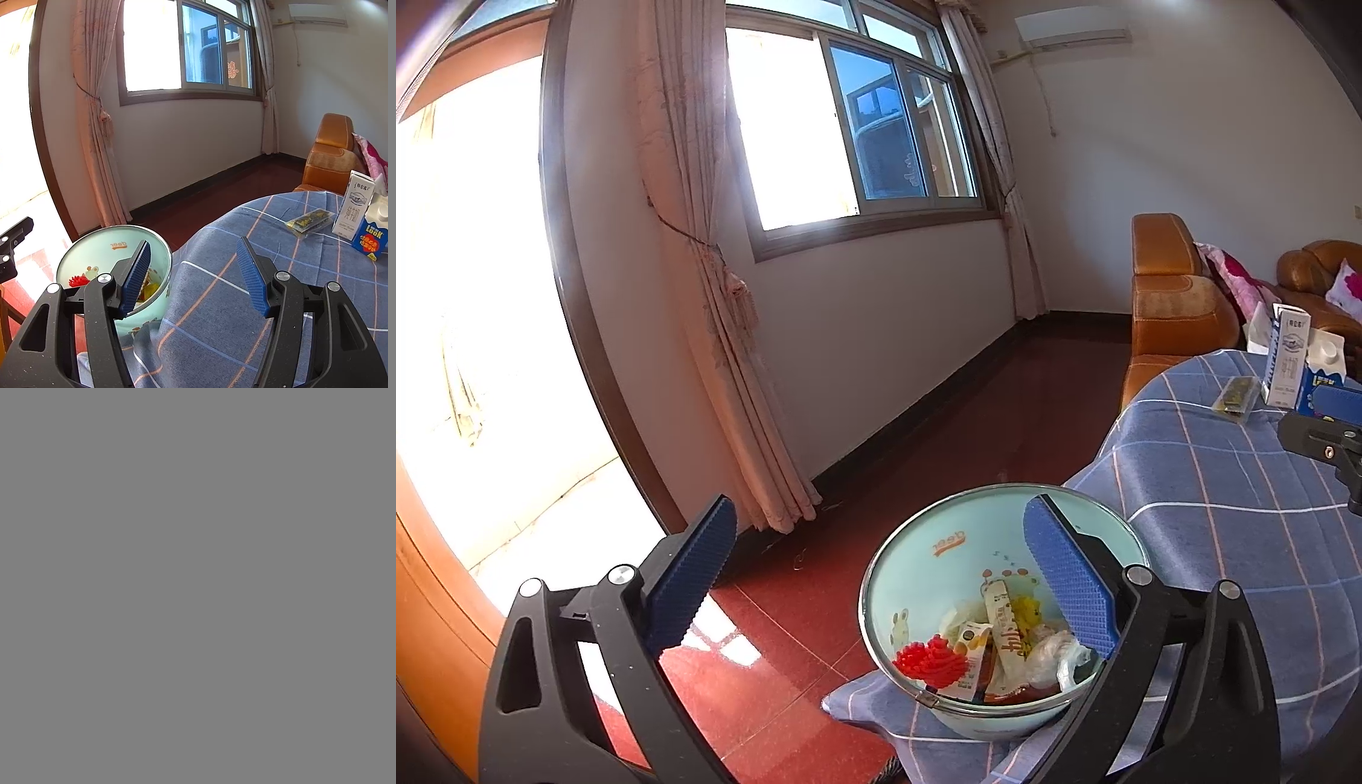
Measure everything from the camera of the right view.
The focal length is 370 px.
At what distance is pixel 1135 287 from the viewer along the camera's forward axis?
1040 millimetres

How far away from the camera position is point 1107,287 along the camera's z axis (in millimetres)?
2191

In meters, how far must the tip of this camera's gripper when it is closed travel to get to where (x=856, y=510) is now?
1.18

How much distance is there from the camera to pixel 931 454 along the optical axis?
58.51 inches

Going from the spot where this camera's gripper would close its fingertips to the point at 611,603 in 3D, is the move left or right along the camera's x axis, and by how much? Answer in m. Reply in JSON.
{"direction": "left", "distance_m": 0.057}

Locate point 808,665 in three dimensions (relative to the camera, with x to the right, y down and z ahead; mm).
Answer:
(-171, 653, 720)

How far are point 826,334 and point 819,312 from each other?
0.283 ft

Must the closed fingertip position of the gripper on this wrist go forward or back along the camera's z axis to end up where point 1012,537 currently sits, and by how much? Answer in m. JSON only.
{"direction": "forward", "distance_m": 0.215}

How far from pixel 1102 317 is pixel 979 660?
265.7cm

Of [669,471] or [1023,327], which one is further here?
[1023,327]

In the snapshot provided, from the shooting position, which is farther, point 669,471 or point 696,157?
point 669,471

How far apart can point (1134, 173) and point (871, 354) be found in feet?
7.16

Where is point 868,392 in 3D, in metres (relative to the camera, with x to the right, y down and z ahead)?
(-0.040, -0.013, 1.456)

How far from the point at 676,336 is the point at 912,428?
1.11 metres

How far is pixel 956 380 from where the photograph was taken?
75.67 inches

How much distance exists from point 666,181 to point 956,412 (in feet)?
4.99

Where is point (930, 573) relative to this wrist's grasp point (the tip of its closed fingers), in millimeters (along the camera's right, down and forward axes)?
(49, 139, 204)

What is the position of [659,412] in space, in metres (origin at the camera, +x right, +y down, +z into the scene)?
(-0.561, 0.041, 0.834)

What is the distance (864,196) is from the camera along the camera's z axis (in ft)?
4.51

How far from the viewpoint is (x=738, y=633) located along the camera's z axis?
2.708ft

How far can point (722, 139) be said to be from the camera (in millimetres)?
733

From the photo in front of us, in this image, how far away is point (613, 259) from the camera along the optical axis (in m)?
0.68

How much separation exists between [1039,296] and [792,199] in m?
1.94

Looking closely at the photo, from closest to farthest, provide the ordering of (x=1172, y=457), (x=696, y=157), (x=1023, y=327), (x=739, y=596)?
1. (x=1172, y=457)
2. (x=696, y=157)
3. (x=739, y=596)
4. (x=1023, y=327)

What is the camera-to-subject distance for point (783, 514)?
3.329 feet

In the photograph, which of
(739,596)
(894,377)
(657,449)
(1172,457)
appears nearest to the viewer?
(1172,457)

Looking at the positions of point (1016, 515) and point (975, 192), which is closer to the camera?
point (1016, 515)
